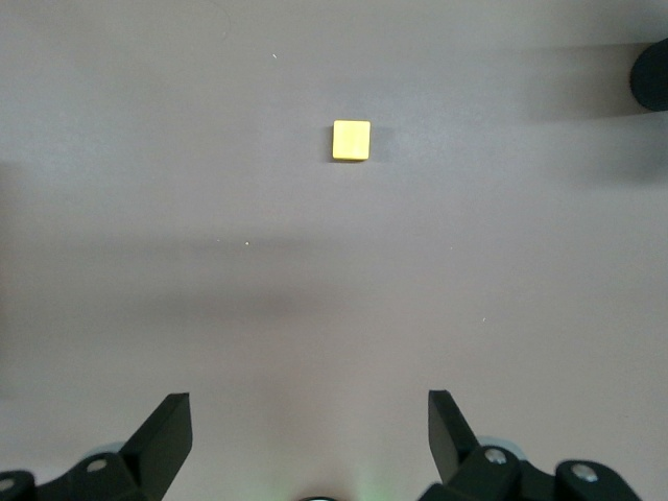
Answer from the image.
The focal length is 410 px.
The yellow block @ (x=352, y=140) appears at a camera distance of fifty-five centimetres.
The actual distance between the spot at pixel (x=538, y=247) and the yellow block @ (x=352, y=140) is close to thirty-three centimetres.
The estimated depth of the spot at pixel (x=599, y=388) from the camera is sixty-five centimetres.
